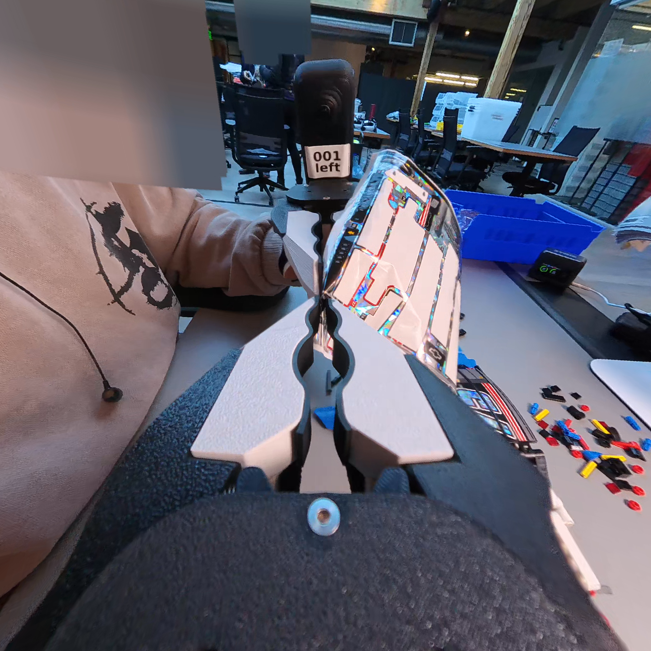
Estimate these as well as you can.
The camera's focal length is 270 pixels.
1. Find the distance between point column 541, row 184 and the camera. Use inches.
122.9 inches
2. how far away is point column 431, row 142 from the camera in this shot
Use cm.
395.9 centimeters
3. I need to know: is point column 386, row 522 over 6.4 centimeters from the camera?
No
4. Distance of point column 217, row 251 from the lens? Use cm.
36.7 centimeters
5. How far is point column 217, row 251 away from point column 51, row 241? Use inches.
6.8 inches
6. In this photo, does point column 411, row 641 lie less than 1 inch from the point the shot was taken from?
No
